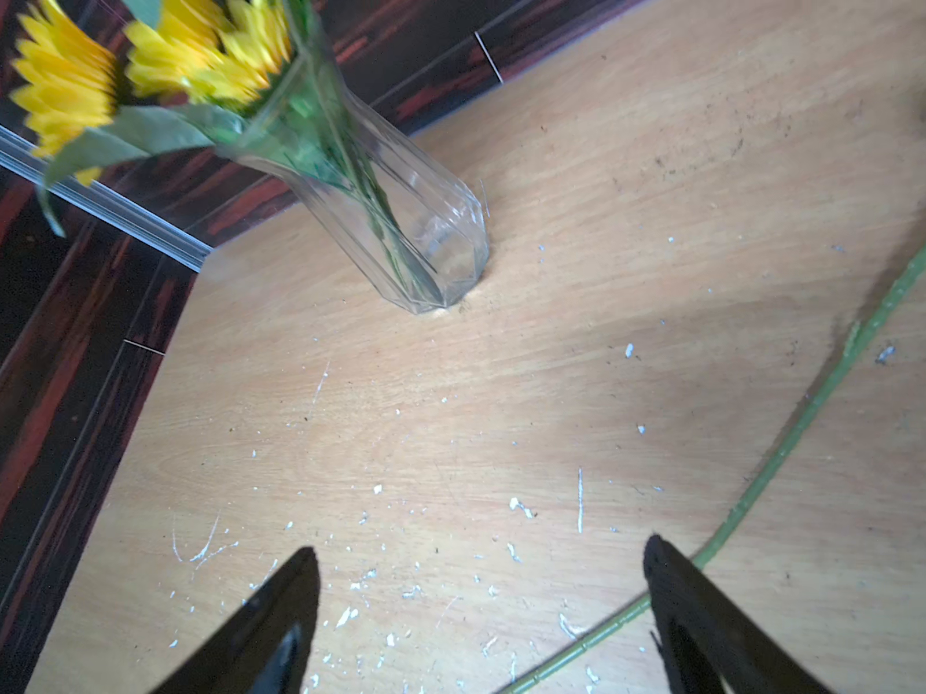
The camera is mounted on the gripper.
**How far ahead of the fingertips, along the approach axis, is the vase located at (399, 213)?**
The forward offset of the vase from the gripper's fingertips along the gripper's pointing direction is 0.223 metres.

**In the image from the wrist camera, what shift lines the gripper up on the vase?**
To center the vase on the tool axis, the gripper moves 0.055 metres to the left and 0.042 metres up.

